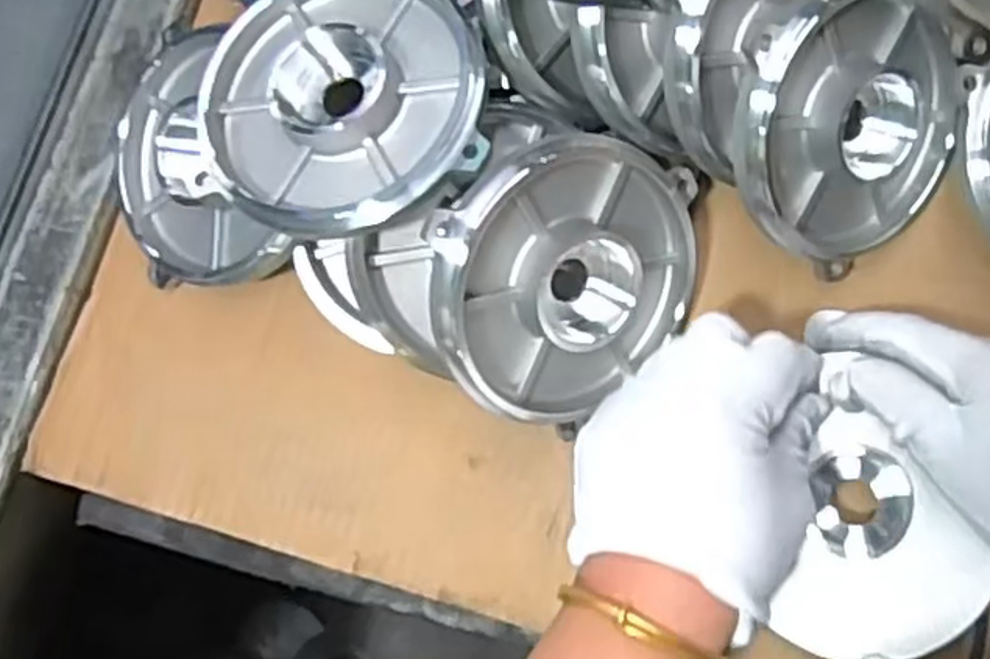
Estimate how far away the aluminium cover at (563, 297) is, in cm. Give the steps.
Edge pixels: (565, 134), (565, 425)
True span ≈ 11.4 cm
Span in the image = 425 - 134 = 291 px
Focal length ≈ 950 px
Distance = focal length · true span / span in the image = 950 · 11.4 / 291 = 37.2 cm
